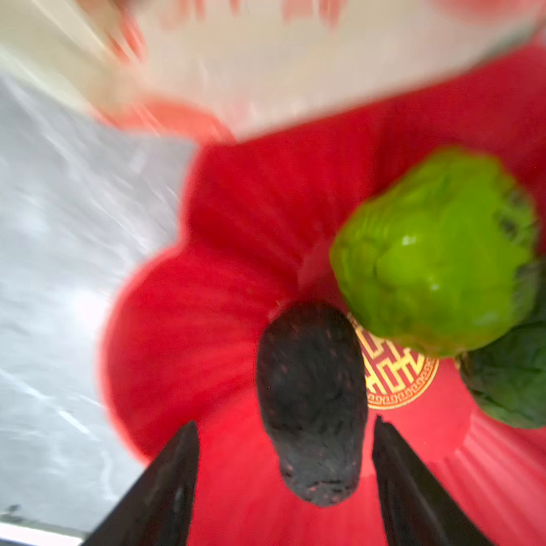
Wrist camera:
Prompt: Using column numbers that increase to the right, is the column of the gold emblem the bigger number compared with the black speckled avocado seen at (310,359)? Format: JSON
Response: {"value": "yes"}

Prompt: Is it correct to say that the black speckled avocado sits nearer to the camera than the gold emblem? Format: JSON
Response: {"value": "yes"}

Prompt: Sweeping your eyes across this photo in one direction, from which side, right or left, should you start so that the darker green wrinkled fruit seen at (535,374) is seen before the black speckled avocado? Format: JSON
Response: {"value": "right"}

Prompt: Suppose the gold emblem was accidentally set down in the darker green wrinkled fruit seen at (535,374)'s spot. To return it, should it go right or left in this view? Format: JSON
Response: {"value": "left"}

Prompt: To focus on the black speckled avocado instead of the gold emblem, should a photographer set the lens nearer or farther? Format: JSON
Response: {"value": "nearer"}

